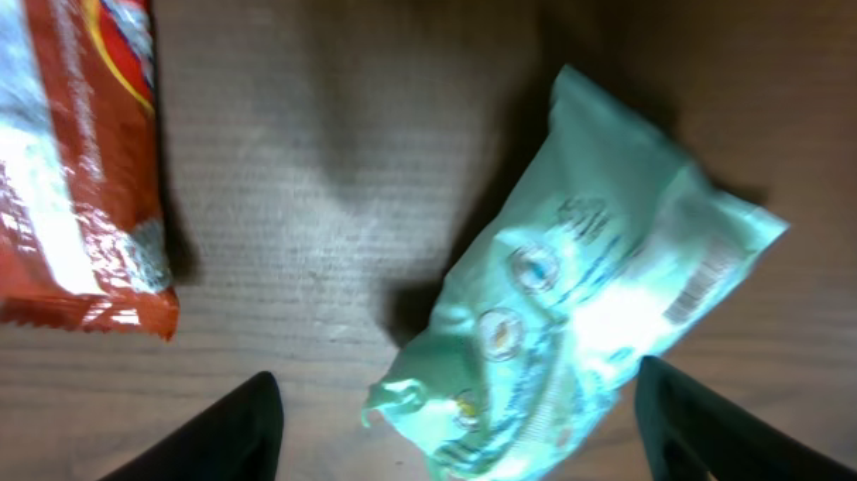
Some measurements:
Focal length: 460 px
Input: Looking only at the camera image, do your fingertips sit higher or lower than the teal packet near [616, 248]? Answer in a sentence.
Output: In the camera image, the fingertips appear lower than the teal packet near [616, 248].
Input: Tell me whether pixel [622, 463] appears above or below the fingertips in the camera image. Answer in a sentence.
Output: Pixel [622, 463] appears below the fingertips in the camera image.
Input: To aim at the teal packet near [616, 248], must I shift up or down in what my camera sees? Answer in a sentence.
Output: It's up.
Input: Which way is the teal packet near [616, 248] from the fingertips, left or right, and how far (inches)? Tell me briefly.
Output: Estimate: 1.5 inches to the right.
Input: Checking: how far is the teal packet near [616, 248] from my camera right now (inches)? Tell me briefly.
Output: Close to 4.1 inches.
